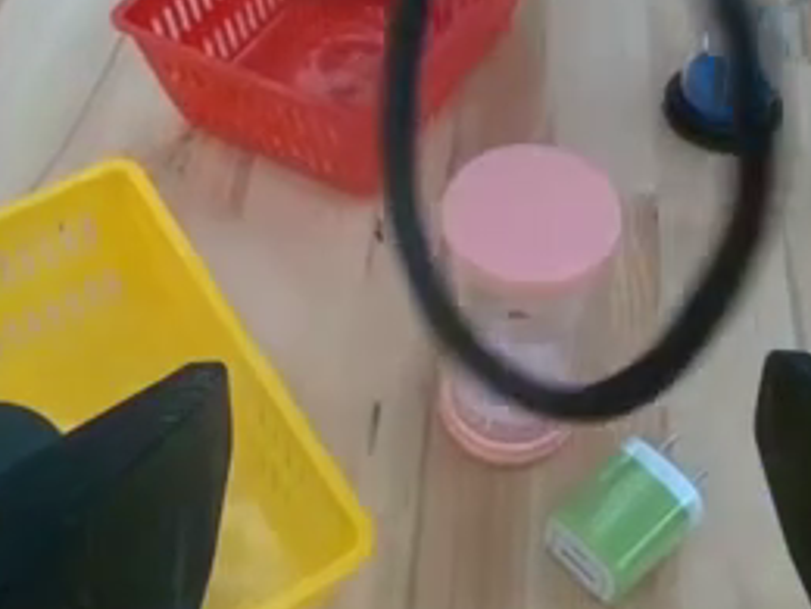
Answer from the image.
[request] Which way, left or right, should the robot turn its wrist to bring the small green block located at <622, 516> to the middle of the picture?
[1] left
[2] right
[reply] 2
[request] After rotating the image 180 degrees, would the pink hourglass located at <525, 301> be shown lower than the small green block located at <622, 516>?
[1] yes
[2] no
[reply] 1
